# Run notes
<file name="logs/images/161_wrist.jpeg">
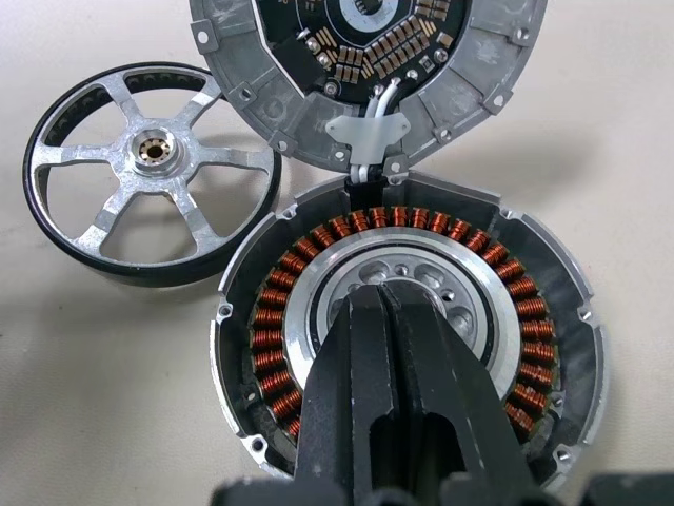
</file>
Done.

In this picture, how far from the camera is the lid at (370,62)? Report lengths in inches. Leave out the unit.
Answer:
4.6
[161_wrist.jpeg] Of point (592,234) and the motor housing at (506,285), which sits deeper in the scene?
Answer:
point (592,234)
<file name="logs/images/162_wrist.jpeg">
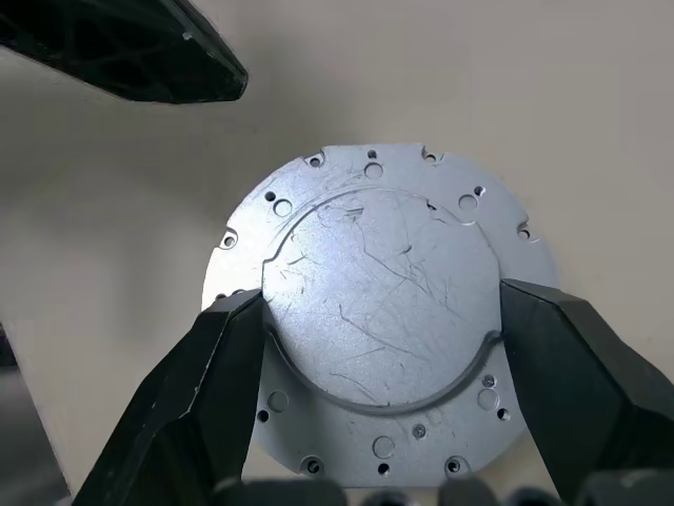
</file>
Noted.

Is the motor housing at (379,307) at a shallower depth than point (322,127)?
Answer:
yes
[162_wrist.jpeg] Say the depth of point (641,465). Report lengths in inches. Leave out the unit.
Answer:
2.4
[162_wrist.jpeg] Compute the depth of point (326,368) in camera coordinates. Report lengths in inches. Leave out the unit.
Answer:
3.6
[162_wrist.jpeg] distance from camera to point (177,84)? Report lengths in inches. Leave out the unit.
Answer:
3.8
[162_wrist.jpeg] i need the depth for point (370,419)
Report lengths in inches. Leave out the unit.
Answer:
3.6
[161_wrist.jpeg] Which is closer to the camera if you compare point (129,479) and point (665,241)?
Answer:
point (129,479)
